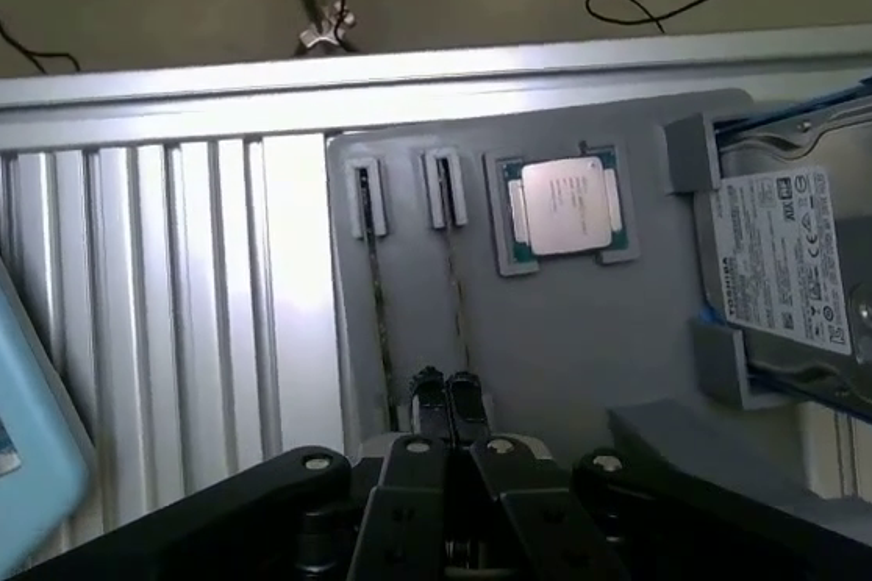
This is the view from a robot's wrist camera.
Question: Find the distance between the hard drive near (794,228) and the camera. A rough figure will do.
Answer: about 8 in

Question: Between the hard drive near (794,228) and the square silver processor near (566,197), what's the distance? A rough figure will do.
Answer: about 4 in

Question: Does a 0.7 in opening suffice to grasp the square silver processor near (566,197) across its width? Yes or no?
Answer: no

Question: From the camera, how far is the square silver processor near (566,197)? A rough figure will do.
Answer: about 11 in

